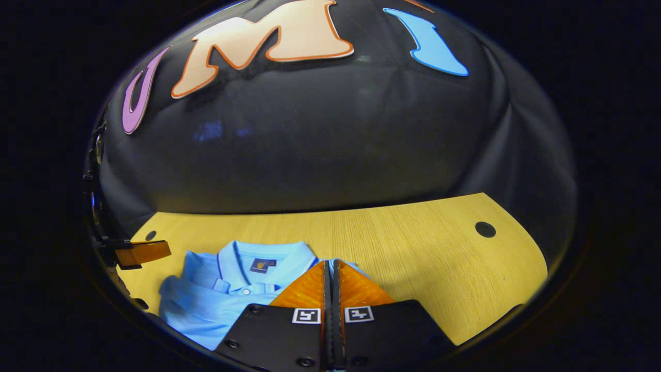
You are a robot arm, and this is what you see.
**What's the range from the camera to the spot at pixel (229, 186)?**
30 cm.

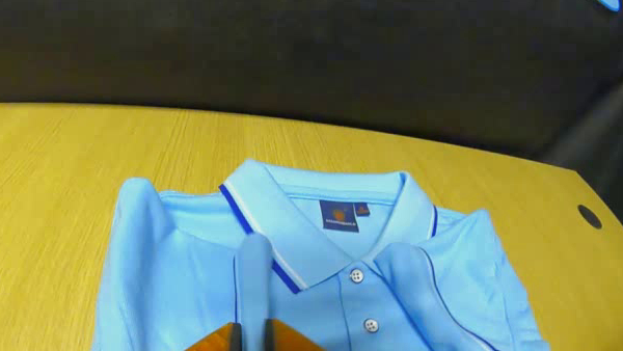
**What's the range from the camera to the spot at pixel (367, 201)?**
24 cm.

